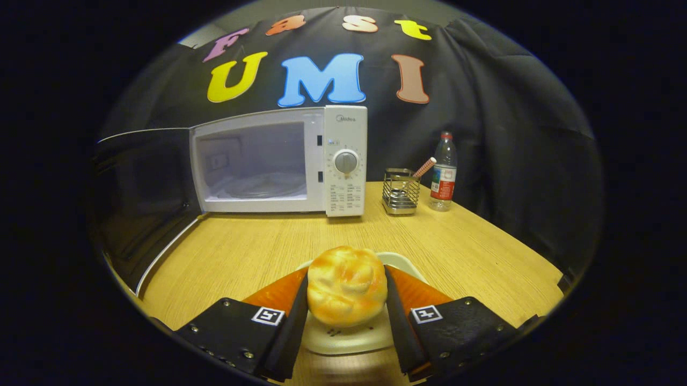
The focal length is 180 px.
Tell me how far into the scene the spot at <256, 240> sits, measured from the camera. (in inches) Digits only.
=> 10.5
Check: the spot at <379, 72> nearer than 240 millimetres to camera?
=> Nope.
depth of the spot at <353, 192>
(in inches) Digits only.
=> 12.6
